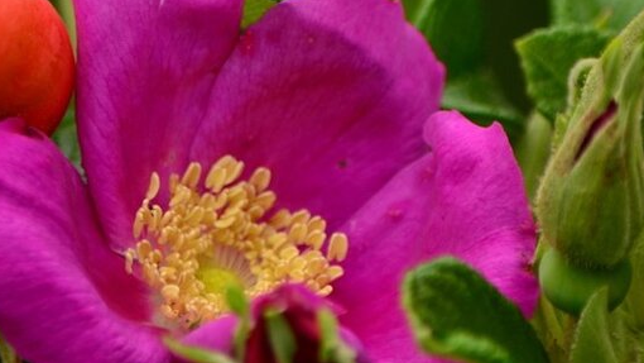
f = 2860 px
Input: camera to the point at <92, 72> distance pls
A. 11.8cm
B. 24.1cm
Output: B. 24.1cm
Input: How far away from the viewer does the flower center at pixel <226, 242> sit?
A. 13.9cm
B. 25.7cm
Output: B. 25.7cm
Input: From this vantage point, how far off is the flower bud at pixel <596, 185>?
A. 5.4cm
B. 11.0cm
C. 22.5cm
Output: C. 22.5cm
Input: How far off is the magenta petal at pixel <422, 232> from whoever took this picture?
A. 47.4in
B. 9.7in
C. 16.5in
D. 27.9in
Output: B. 9.7in
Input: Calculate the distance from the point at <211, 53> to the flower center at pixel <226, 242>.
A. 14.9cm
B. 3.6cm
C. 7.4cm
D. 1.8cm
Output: D. 1.8cm
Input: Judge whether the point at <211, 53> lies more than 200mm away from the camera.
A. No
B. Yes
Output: B. Yes
